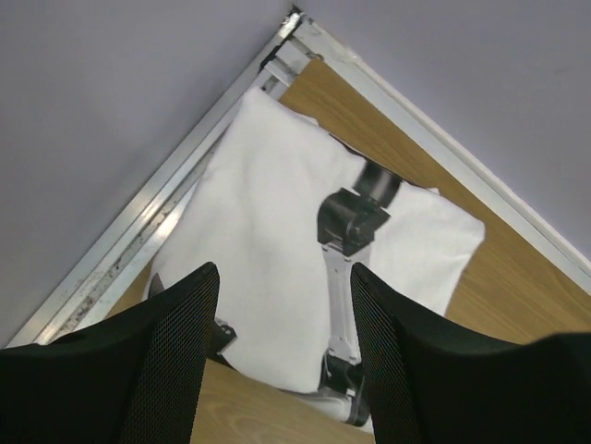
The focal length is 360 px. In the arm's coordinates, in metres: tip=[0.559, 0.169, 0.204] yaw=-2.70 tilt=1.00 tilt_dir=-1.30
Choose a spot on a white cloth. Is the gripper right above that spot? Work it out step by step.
White cloth: at (247, 221)
Going straight down, the gripper lands at: (244, 268)
Offset right in the picture ≈ 0.002 m
Offset up in the picture ≈ 0.037 m
Picture right, in the arm's axes = (cos(yaw), sin(yaw)) = (cos(-2.70), sin(-2.70)) = (-0.904, -0.427)
Picture up, in the arm's axes = (-sin(yaw), cos(yaw)) = (0.427, -0.904)
Move = offset right · picture right + offset up · picture up = 0.002 · (-0.904, -0.427) + 0.037 · (0.427, -0.904) = (0.014, -0.034) m
Target = tip + move = (0.559, 0.169) + (0.014, -0.034) = (0.573, 0.135) m
Distance to move = √(0.014² + (-0.034)²) = 0.037 m
Lined up (within 0.02 m)? 0.037 ≥ 0.02, so no
